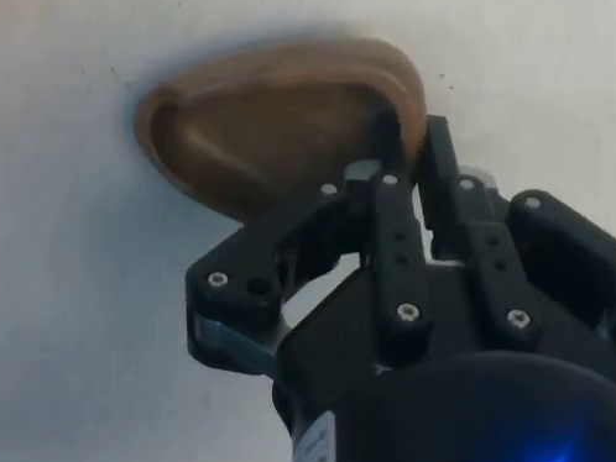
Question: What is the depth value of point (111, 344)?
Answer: Somewhere near 334mm.

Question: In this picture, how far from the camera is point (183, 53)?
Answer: Its depth is about 260mm.

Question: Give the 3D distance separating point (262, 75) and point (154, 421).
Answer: They're about 204mm apart.

